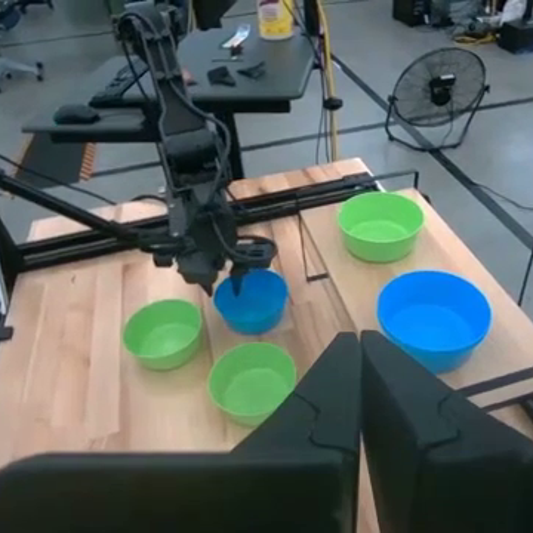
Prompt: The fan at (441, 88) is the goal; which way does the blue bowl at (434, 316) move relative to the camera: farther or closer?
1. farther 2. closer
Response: 1.

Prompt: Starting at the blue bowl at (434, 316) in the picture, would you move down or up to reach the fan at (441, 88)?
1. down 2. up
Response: 2.

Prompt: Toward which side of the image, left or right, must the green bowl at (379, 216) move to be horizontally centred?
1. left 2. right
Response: 1.

